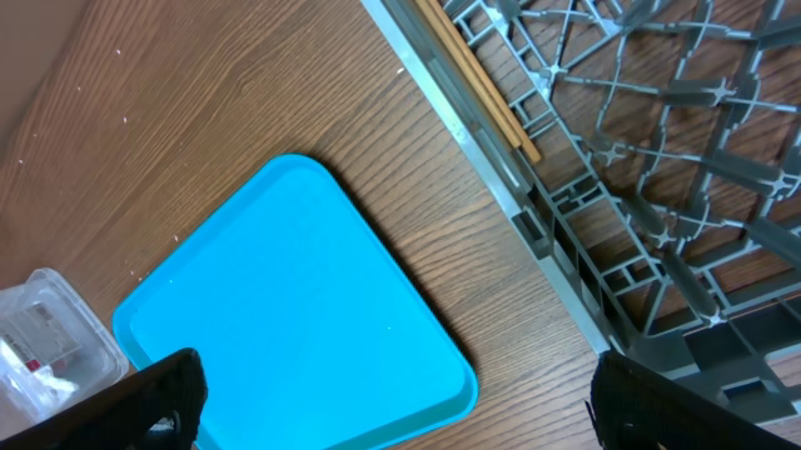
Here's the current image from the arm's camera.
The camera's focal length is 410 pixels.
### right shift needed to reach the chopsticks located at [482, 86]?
yes

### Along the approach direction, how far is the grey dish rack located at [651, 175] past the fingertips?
approx. 20.3 cm

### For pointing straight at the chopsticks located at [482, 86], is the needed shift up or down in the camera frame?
up

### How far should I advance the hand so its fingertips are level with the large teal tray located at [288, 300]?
approx. 28.6 cm

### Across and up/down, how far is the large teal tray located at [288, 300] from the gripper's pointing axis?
left 11.8 cm; down 18.3 cm

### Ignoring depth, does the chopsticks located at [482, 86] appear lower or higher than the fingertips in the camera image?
higher

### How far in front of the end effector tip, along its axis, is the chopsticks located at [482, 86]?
approx. 23.2 cm

